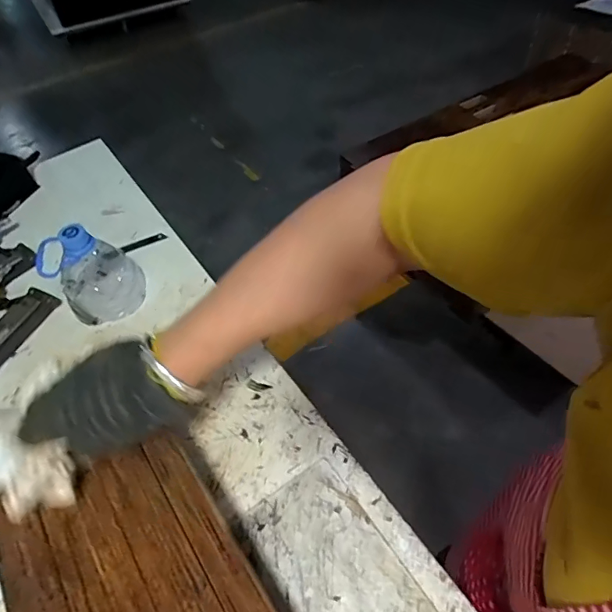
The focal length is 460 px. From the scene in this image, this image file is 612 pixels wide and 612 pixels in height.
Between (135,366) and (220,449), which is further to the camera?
(220,449)

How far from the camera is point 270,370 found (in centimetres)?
54.1

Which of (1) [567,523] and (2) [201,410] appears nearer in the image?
(1) [567,523]

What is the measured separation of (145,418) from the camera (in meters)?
0.344

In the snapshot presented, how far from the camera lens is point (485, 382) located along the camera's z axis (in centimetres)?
141.5

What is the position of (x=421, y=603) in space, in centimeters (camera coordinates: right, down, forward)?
(9.4, 24.2, 37.2)

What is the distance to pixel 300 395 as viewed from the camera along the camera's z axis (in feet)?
1.700

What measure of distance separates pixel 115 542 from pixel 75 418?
9.8cm

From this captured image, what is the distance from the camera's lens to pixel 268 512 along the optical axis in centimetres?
42.8

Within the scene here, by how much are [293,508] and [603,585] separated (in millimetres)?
281

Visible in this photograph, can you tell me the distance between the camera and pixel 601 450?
193 mm

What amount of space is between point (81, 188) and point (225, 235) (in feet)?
4.804

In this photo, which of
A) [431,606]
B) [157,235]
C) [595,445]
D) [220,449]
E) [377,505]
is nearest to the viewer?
[595,445]

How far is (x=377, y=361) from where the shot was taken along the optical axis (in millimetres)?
1432

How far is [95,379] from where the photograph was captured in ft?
1.136

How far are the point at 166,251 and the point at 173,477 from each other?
416 mm

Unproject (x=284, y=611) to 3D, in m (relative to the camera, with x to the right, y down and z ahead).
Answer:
(-0.018, 0.252, 0.377)

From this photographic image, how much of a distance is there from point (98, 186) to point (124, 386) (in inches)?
23.41

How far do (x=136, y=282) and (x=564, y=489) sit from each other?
1.908 ft

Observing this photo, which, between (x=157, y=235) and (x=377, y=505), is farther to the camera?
(x=157, y=235)

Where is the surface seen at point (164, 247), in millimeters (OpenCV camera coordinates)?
(-220, -92, 711)

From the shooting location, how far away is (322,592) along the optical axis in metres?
0.383

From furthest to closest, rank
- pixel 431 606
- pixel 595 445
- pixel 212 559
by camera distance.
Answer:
pixel 431 606
pixel 212 559
pixel 595 445
